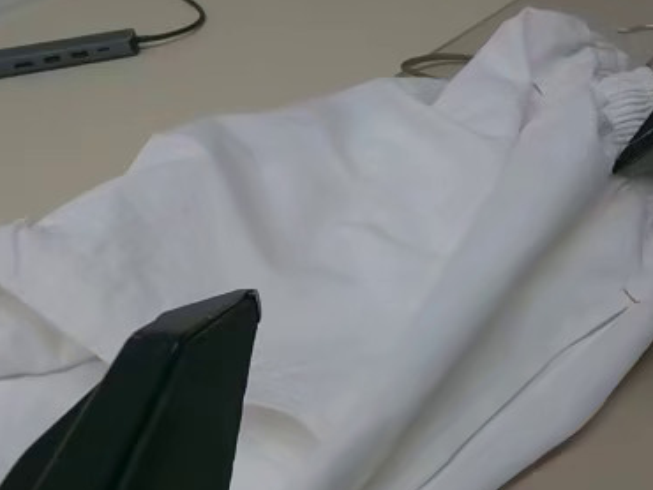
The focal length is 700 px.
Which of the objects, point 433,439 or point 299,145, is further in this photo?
point 299,145

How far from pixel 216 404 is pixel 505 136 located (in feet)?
0.99

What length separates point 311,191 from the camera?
1.155ft

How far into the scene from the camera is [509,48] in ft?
1.30

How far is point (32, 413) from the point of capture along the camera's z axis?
281mm

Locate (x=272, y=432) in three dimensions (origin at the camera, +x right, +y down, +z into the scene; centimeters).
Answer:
(-1.9, 6.7, 25.0)

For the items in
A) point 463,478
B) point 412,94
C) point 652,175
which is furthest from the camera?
point 412,94

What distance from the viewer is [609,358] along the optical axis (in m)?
0.26

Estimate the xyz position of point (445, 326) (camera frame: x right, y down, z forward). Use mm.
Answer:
(47, 32, 271)

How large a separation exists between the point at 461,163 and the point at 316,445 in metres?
0.17

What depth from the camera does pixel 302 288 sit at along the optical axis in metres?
0.30

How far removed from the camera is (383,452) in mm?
242

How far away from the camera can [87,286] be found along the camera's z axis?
0.973 feet

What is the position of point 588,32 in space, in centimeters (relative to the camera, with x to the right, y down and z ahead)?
(15.7, -12.8, 40.6)

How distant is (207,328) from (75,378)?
8.84 inches

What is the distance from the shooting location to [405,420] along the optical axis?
24.9 centimetres

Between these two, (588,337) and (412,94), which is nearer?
(588,337)

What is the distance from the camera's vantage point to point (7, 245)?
0.30 meters

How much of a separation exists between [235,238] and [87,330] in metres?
0.08

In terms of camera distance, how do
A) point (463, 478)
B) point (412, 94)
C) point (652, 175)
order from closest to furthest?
point (463, 478)
point (652, 175)
point (412, 94)

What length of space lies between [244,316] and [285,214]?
246mm

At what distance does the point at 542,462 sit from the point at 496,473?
1.8cm
